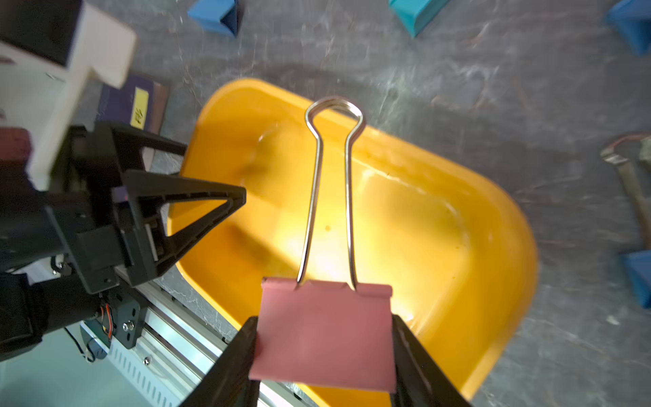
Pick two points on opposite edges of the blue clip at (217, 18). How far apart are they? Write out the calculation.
Physical size ≈ 5.2 cm
Edge pixels: (192, 18), (237, 18)
Size in pixels = 237 - 192 = 45 px
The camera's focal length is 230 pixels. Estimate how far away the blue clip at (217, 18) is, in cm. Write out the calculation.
Distance from the camera = focal length · physical size / size in pixels = 230 · 5.2 / 45 = 26.6 cm
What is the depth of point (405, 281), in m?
0.19
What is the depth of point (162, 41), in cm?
30.3
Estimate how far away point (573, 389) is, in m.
0.15
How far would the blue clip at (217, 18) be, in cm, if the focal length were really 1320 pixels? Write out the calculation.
Distance from the camera = focal length · physical size / size in pixels = 1320 · 5.2 / 45 = 152.5 cm
